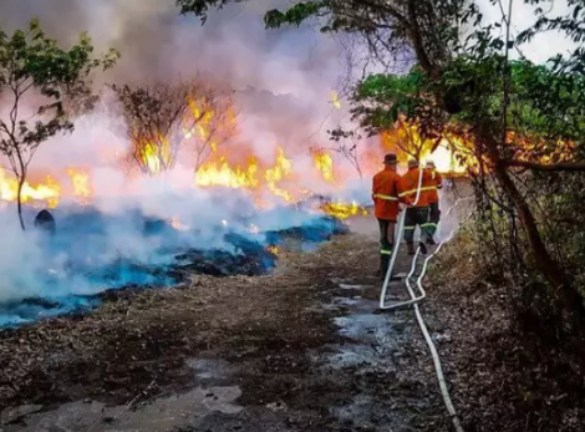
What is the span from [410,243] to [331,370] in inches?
249

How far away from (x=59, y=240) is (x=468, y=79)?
32.5ft

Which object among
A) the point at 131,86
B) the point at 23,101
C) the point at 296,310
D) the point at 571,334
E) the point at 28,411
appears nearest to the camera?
the point at 571,334

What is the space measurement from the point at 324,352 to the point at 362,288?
3.39m

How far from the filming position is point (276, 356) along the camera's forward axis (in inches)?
220

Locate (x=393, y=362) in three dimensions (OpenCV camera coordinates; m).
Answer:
(0.99, 1.44, 5.29)

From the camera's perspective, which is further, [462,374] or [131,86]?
[131,86]

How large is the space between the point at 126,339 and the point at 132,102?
20650mm

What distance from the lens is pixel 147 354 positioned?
5721 millimetres

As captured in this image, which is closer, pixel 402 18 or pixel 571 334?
pixel 571 334

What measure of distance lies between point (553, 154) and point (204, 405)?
326 cm

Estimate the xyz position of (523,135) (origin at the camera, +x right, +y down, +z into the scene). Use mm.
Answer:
(1562, -553, 3597)

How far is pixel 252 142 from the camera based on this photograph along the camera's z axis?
36.2 m

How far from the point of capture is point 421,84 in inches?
145

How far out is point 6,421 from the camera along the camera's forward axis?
13.4 feet

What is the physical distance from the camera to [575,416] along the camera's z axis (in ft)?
11.2

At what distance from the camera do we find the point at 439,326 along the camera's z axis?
20.6 ft

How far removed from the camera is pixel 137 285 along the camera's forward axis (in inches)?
349

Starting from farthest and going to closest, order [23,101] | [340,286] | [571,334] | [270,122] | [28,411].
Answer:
1. [270,122]
2. [23,101]
3. [340,286]
4. [28,411]
5. [571,334]

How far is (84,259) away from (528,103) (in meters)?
8.55

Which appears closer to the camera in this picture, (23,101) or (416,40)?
(416,40)

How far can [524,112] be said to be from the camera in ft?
12.0

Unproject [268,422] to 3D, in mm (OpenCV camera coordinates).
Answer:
(-191, 1567, 4059)
